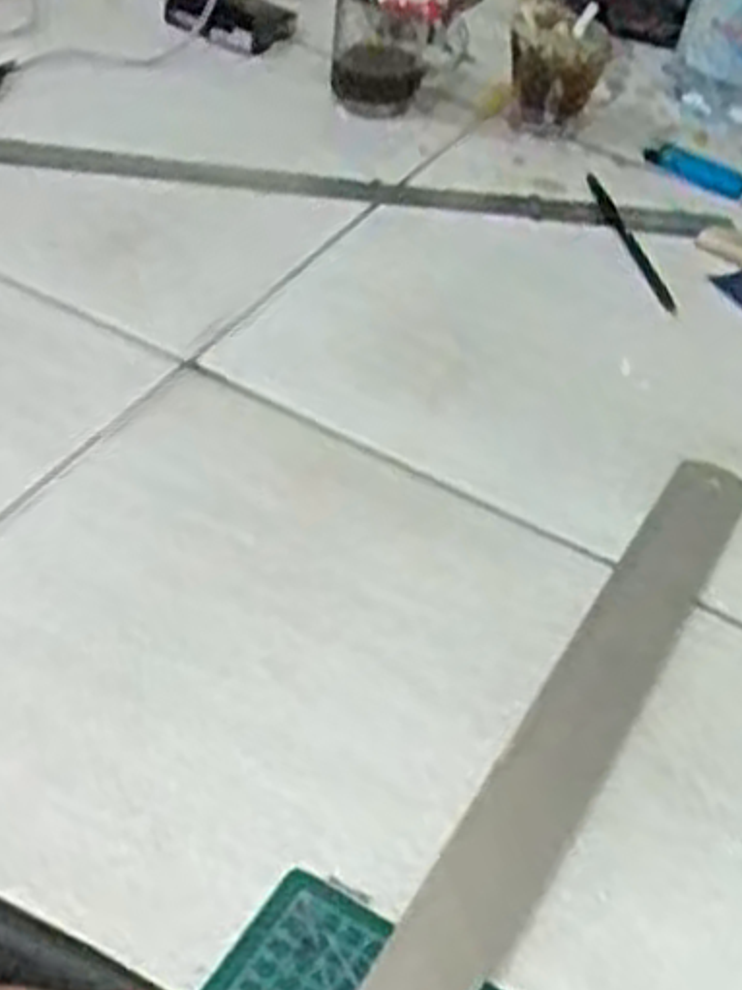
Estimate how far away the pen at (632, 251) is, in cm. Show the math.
Opposite edges: (586, 176), (675, 314)
Real size across the line of sight ≈ 10.8 cm
Size in the image = √((675 − 586)² + (314 − 176)²) = 164 px
Focal length ≈ 1430 px
Distance from the camera = focal length × real size ÷ size in the image = 1430 × 10.8 ÷ 164 = 94.2 cm
